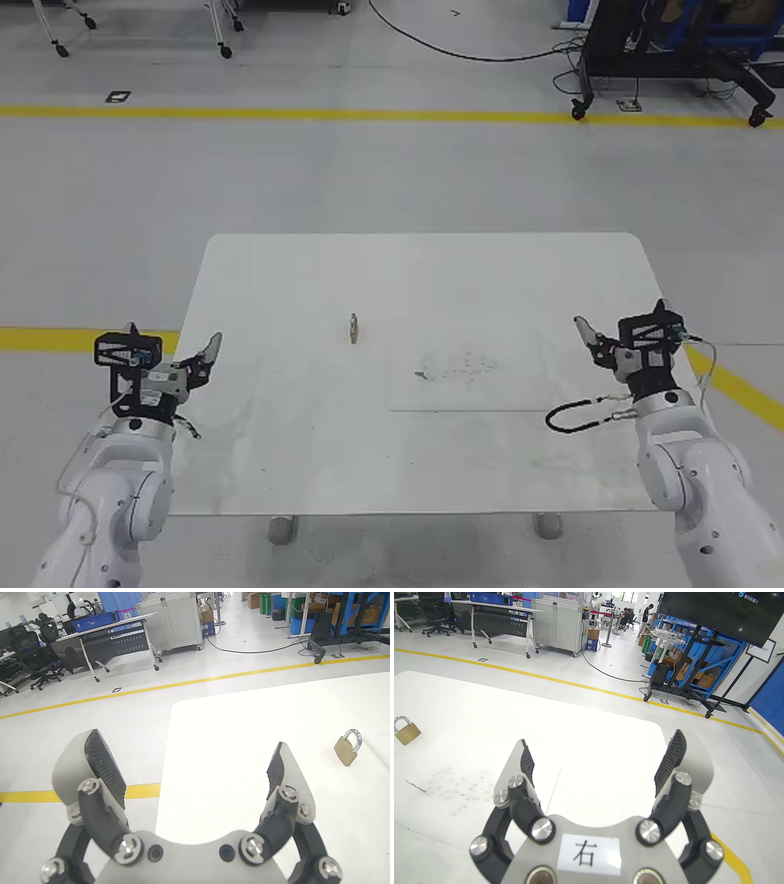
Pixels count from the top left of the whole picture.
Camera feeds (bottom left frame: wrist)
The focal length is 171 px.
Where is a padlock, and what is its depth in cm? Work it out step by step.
Location: (346, 755)
Opposite edges: (338, 738), (357, 753)
Size in pixels = √((357 − 338)² + (753 − 738)²) = 24 px
Physical size ≈ 3.9 cm
Depth = focal length × physical size ÷ size in pixels = 171 × 3.9 ÷ 24 = 27.8 cm
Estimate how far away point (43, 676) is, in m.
3.155
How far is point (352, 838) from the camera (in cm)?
21.8
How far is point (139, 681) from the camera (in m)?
2.482
